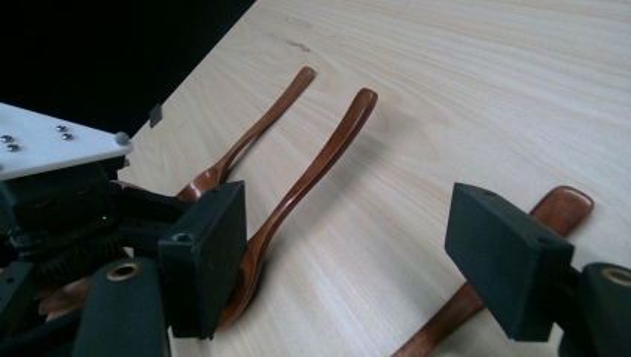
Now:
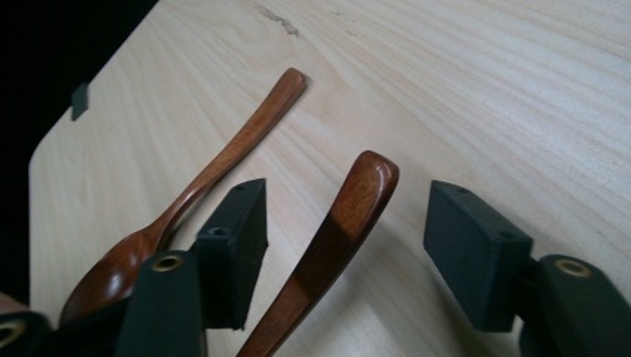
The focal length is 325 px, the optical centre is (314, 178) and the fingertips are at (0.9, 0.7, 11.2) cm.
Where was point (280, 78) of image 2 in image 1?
[298, 73]
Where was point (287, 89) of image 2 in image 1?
[302, 78]
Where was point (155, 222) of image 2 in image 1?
[217, 163]
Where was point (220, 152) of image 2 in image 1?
[260, 118]
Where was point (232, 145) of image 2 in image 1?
[268, 113]
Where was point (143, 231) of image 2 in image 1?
[210, 169]
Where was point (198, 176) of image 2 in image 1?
[246, 133]
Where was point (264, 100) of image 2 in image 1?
[287, 87]
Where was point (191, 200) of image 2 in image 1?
[242, 144]
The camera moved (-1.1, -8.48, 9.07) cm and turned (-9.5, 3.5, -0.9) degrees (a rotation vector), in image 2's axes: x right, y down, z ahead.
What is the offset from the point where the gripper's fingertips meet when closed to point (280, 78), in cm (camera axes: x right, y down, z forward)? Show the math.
Same point in image 1: (298, 73)
Lens distortion: small
With the camera's turn undone = (298, 73) rotated by (9.5, -3.5, 0.9) degrees = (278, 8)
Shift in y = 8 - 78 = -70 px
Pixels from centre = 8 - 178 = -170 px
Depth = (focal length · move down - pixels from centre · move ahead) / shift = (325 · (-8.48) - (-170) · 9.07) / (-70) = (-2756 - (-1541.9)) / (-70) = -1214.1 / (-70) = 17.3 cm
Right of the camera = (x - centre x) · depth / focal length = (280 - 314) · 17.3 / 325 = -1.8 cm
Down from the camera = (y - centre y) · depth / focal length = (78 - 178) · 17.3 / 325 = -5.3 cm
From the fingertips = (right, down, depth) - fingertips = (-1.8, -5.3, 17.3) - (0.9, 0.7, 11.2) = (-2.7, -6.0, 6.1) cm
Between the fingers? no
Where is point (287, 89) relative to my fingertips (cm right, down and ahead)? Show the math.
Same point in image 1: (302, 78)
Lens distortion: small
With the camera's turn undone = (302, 78) rotated by (9.5, -3.5, 0.9) degrees = (283, 14)
Shift in y = 14 - 89 = -75 px
Pixels from centre = 14 - 178 = -164 px
Depth = (focal length · move down - pixels from centre · move ahead) / shift = (325 · (-8.48) - (-164) · 9.07) / (-75) = (-2756 - (-1487.48)) / (-75) = -1268.52 / (-75) = 16.9 cm
Right of the camera = (x - centre x) · depth / focal length = (287 - 314) · 16.9 / 325 = -1.4 cm
Down from the camera = (y - centre y) · depth / focal length = (89 - 178) · 16.9 / 325 = -4.6 cm
From the fingertips = (right, down, depth) - fingertips = (-1.4, -4.6, 16.9) - (0.9, 0.7, 11.2) = (-2.3, -5.3, 5.7) cm
Between the fingers? no
